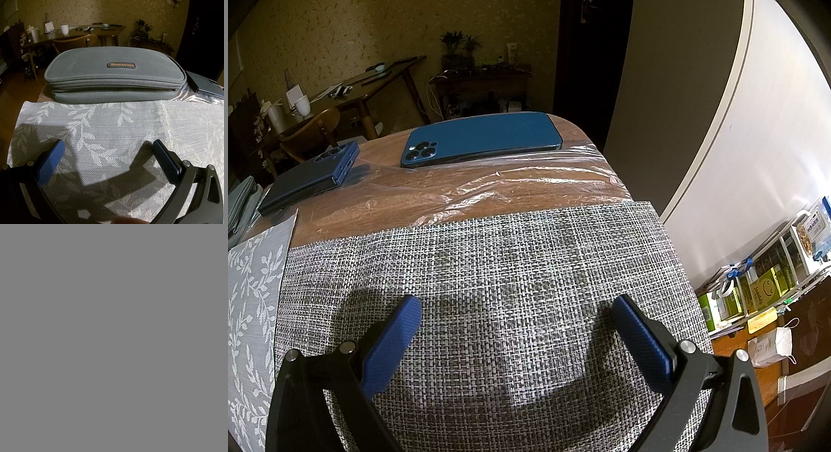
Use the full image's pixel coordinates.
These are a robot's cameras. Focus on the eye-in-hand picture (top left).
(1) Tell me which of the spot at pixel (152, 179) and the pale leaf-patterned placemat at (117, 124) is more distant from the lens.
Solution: the pale leaf-patterned placemat at (117, 124)
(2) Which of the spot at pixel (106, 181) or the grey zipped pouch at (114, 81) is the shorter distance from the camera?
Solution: the spot at pixel (106, 181)
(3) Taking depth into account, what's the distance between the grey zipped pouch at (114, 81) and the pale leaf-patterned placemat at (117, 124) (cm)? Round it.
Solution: 5 centimeters
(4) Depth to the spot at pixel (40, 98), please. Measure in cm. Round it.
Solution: 15 centimeters
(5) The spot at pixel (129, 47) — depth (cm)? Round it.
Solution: 18 centimeters
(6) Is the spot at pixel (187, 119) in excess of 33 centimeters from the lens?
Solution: no
